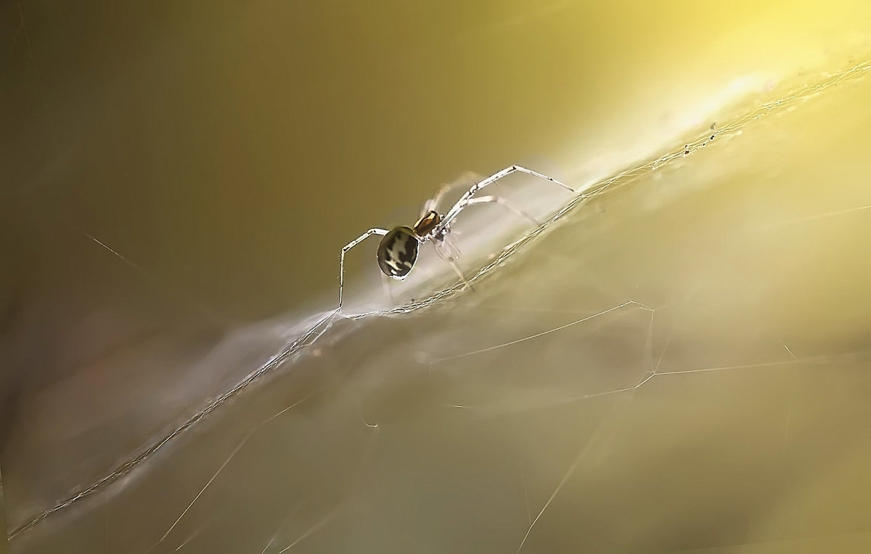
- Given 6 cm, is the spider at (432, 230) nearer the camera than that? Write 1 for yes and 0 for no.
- 1
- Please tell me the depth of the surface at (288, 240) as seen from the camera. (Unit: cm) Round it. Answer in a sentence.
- The distance from the camera to the surface at (288, 240) is 4 cm.
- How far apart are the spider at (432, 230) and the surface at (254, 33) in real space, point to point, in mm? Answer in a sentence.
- A straight line from the spider at (432, 230) to the surface at (254, 33) would be 13 mm long.
